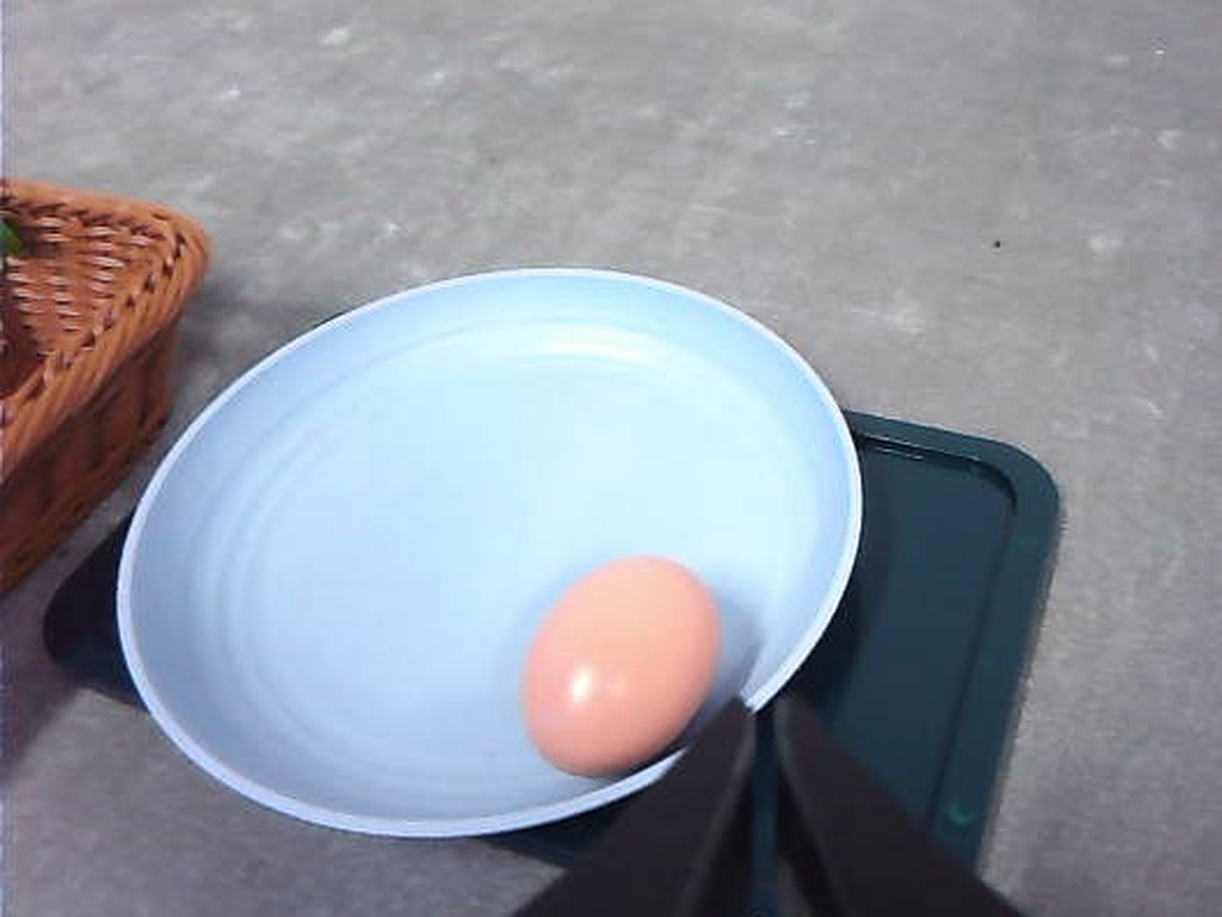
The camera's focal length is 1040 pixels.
the small pinkish-brown egg_width (cm):
4.2
further back: the small pinkish-brown egg or the dark-brown woven wicker basket:
dark-brown woven wicker basket
